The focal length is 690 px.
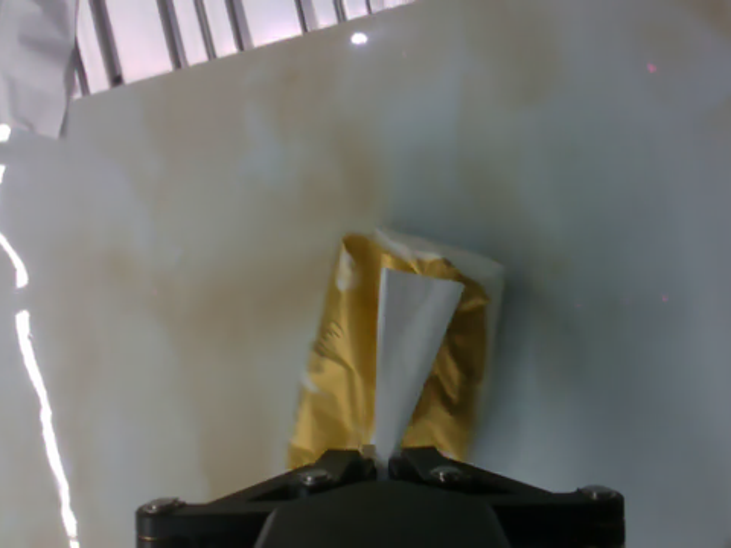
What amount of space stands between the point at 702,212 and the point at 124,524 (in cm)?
38.8

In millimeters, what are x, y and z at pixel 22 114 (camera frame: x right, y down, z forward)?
(-205, -95, 420)

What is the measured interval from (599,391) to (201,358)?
0.770 ft

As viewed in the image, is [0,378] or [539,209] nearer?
[539,209]

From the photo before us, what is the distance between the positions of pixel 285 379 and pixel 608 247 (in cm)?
20.4

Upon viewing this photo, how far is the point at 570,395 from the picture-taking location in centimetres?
39.5

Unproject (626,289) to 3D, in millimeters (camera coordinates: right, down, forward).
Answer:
(149, 9, 389)

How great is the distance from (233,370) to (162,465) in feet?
0.239

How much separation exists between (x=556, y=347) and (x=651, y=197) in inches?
3.97

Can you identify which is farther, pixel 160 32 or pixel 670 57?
pixel 160 32

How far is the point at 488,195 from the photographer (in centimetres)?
39.5

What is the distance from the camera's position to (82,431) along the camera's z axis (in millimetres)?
428

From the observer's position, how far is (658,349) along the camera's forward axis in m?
0.388

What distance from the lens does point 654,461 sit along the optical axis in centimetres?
39.1

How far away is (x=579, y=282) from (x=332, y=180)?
155 mm

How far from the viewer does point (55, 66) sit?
0.416 m

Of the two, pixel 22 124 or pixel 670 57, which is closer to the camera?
pixel 670 57

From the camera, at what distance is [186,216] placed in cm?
41.4

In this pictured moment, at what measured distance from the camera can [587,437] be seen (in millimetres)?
395

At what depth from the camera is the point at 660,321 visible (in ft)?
1.271

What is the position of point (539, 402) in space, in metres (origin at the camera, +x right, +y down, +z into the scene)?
(0.101, 0.075, 0.397)
